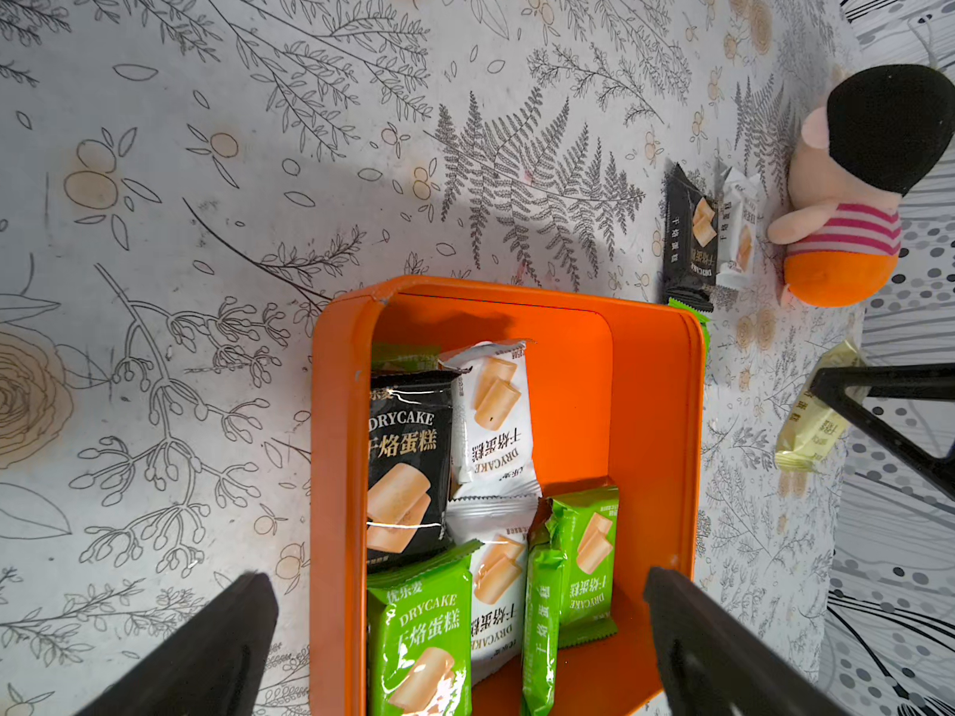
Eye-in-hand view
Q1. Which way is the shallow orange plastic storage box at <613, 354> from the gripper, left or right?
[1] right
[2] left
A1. 1

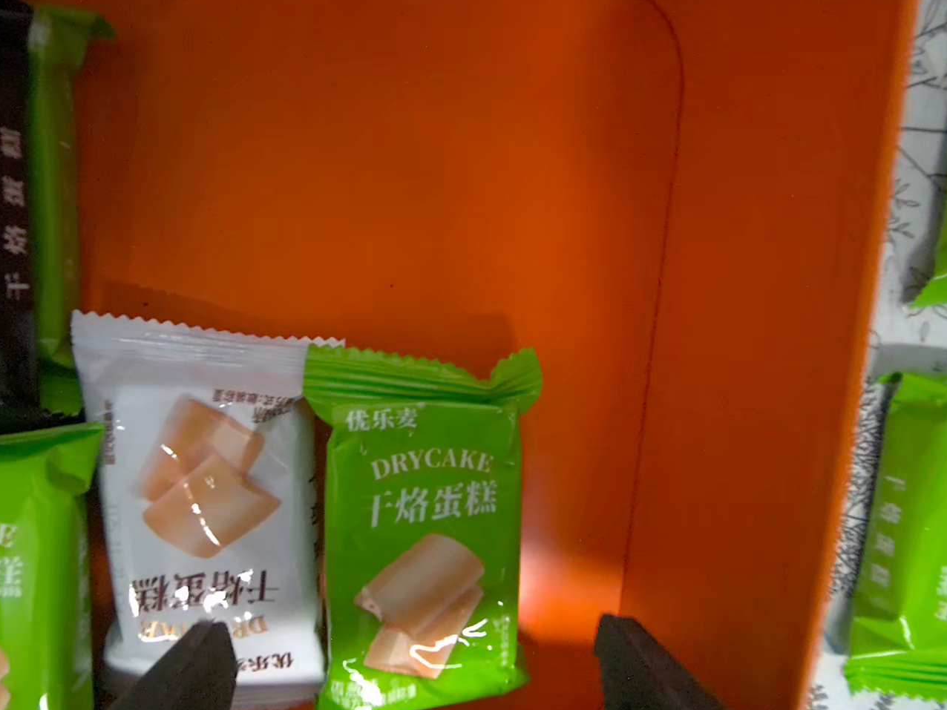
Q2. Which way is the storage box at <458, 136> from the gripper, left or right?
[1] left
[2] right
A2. 2

